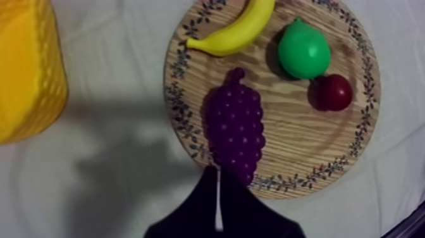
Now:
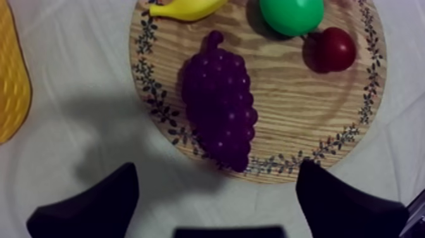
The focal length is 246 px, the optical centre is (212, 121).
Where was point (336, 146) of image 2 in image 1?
[327, 173]
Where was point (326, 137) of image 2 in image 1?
[319, 164]
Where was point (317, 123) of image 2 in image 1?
[313, 152]
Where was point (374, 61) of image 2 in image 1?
[368, 104]
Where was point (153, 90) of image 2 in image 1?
[181, 110]
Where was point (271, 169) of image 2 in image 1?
[270, 186]
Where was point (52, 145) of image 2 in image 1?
[82, 144]
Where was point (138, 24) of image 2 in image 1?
[174, 52]
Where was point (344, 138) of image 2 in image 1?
[335, 167]
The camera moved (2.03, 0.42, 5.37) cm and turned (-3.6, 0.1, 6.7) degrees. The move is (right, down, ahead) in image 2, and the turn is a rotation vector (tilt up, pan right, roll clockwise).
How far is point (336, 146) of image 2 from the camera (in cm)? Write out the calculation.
Match in image 1: (327, 173)
Lens distortion: too large to triangulate
Estimated depth ≈ 27.2 cm
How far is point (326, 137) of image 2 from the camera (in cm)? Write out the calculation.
Match in image 1: (319, 164)
Lens distortion: too large to triangulate
Estimated depth ≈ 27.2 cm
